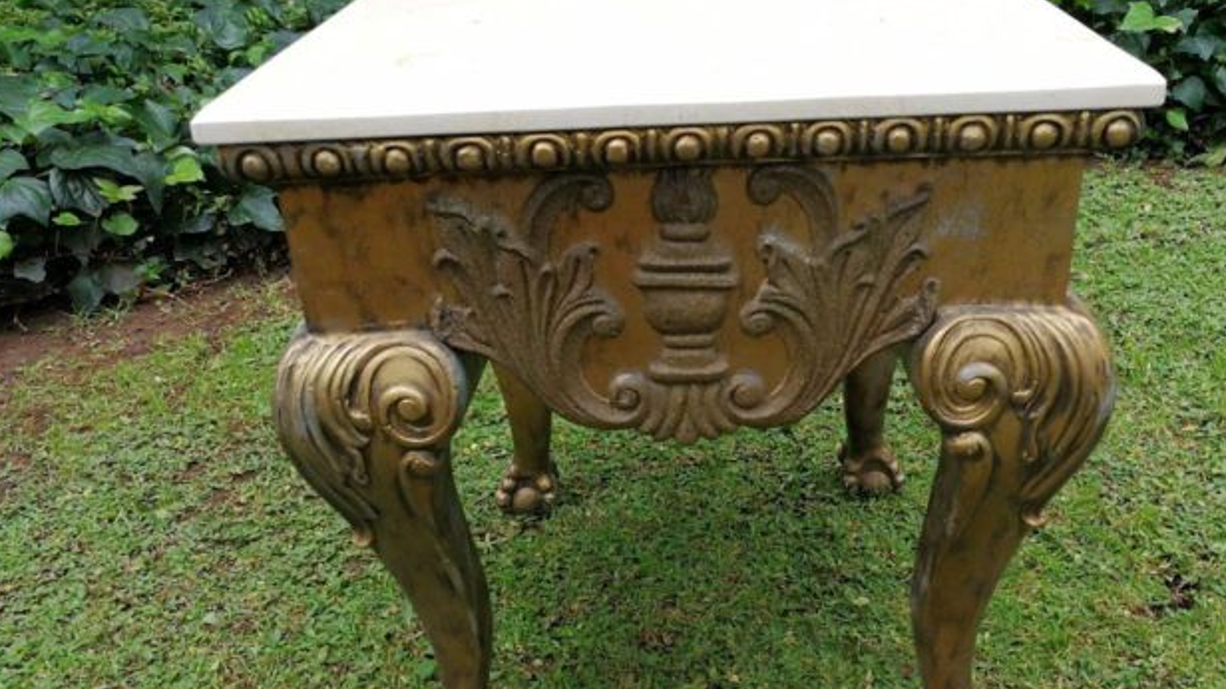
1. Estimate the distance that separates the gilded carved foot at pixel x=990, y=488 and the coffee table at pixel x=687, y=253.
26.4 centimeters
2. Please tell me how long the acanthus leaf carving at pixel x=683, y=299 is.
31.8 centimeters
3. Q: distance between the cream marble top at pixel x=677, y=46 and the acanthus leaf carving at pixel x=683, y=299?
16.7 centimeters
